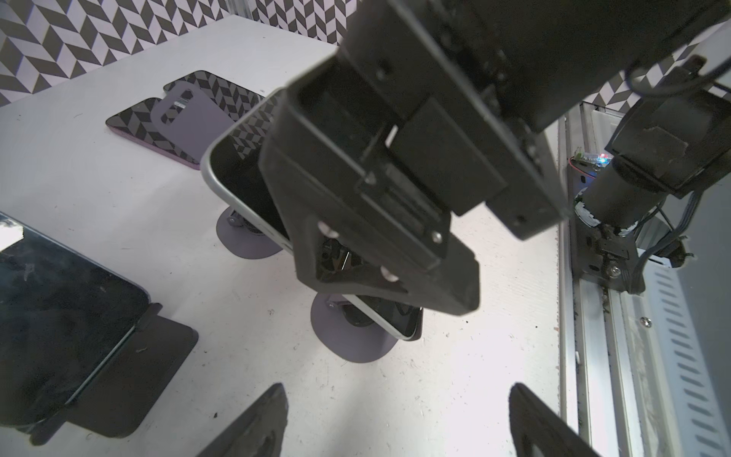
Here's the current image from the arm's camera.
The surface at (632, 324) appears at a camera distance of 25.1 centimetres.
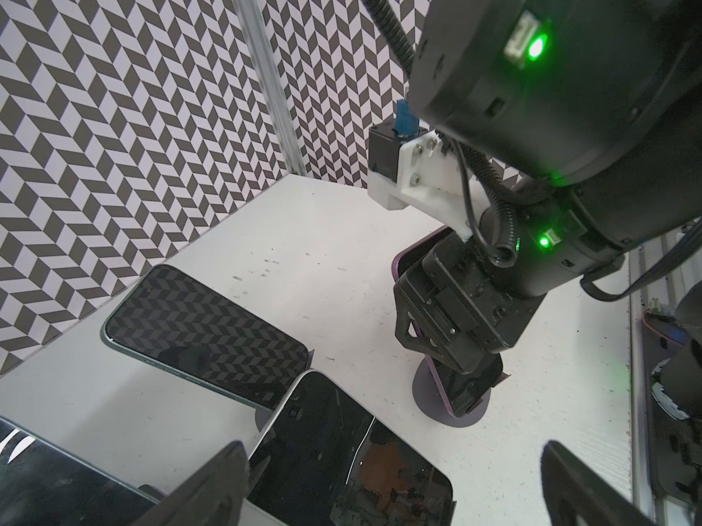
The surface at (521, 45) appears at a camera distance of 7.9 centimetres.
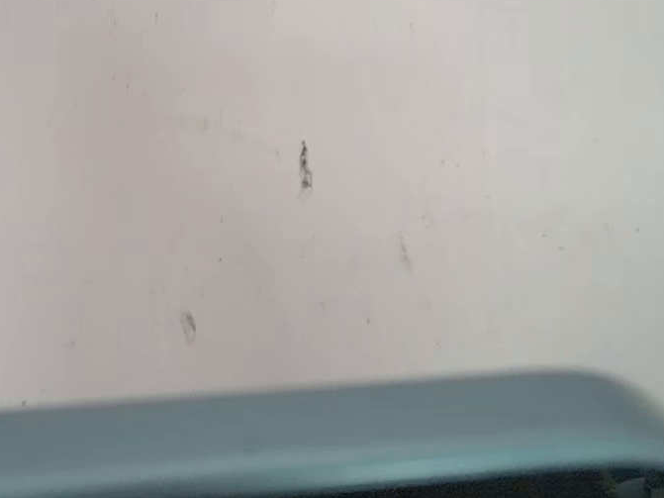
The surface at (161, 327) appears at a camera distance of 17.3 centimetres.
